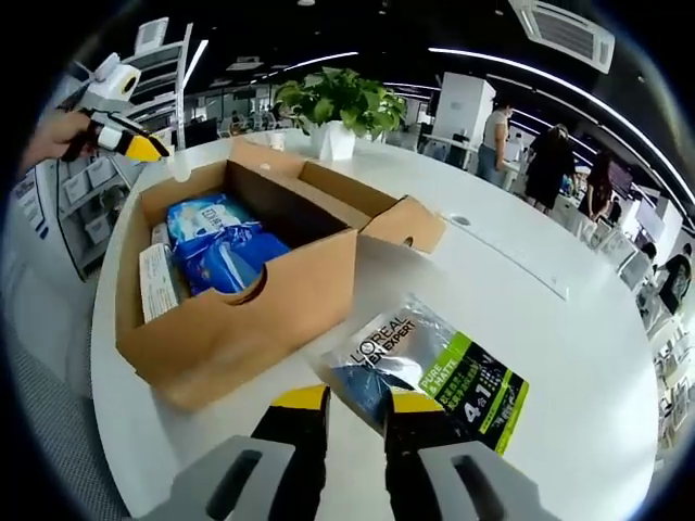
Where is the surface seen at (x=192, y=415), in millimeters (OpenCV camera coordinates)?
(-118, 98, 113)

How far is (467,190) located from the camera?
0.59 metres

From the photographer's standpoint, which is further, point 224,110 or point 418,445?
point 224,110

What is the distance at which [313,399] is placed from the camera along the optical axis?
90mm

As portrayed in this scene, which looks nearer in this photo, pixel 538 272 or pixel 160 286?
pixel 160 286

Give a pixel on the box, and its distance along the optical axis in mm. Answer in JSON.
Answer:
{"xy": [250, 326], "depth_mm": 116}

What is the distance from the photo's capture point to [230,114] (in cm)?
427.1

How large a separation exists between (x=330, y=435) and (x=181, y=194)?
35.6cm

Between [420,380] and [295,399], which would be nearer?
[295,399]

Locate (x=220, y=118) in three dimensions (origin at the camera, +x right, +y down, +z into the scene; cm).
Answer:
(-358.3, -427.9, 417.7)

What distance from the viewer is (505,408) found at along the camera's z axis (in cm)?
14.0

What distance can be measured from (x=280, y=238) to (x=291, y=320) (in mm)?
102

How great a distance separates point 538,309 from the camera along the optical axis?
0.781 feet

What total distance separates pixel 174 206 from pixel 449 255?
406 mm

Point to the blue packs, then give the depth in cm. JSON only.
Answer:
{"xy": [217, 244], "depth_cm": 18.3}

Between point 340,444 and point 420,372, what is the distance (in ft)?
0.27

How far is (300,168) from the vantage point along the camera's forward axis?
389 mm

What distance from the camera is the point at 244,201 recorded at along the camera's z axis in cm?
26.5

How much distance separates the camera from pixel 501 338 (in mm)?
200
